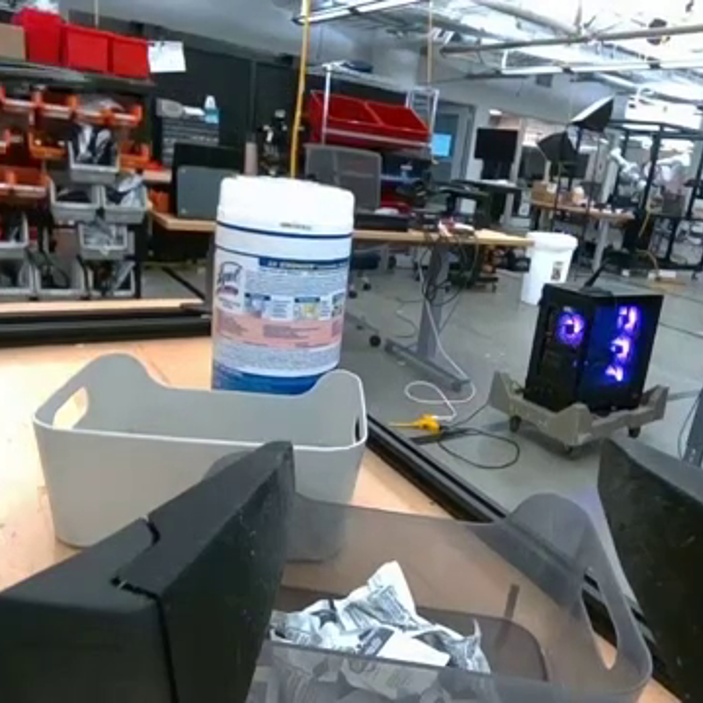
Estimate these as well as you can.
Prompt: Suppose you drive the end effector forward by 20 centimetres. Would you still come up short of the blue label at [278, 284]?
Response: yes

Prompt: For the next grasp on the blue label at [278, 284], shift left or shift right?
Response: left

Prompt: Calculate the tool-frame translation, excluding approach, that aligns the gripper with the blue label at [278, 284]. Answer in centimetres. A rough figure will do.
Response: 9 left, 7 down

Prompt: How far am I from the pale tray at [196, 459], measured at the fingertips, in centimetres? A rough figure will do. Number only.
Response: 29

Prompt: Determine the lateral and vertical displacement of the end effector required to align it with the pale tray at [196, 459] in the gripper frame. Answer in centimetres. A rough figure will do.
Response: 12 left, 13 down

